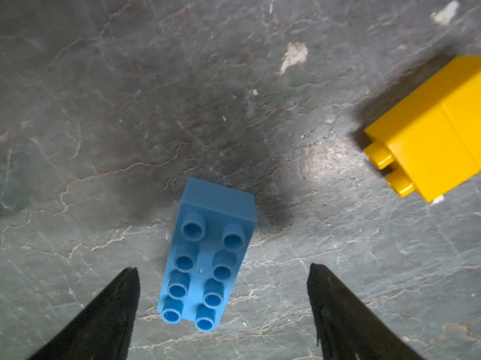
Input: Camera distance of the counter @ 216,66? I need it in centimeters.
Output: 8.7 centimeters
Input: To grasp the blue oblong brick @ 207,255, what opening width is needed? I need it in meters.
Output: 0.030 meters
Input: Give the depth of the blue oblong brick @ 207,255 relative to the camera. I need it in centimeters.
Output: 9.5 centimeters
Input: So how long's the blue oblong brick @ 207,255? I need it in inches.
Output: 2.5 inches
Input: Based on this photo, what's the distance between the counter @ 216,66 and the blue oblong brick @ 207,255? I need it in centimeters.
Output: 7.2 centimeters
